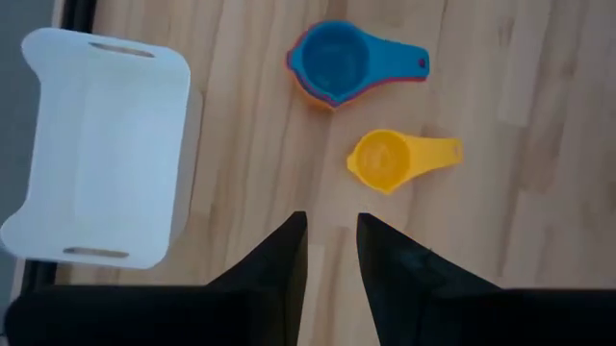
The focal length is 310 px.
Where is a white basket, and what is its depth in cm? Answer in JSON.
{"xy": [101, 215], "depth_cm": 33.7}
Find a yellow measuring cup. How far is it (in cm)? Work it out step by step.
Position in the image: (392, 157)
Edges: (401, 185), (407, 135)
Apparent size = √((407 − 401)² + (185 − 135)²) = 50 px
Actual size ≈ 5.5 cm
Depth = focal length × actual size / apparent size = 310 × 5.5 / 50 = 34.1 cm
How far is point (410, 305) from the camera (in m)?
0.07
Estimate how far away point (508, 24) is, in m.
0.38
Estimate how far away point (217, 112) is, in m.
0.35
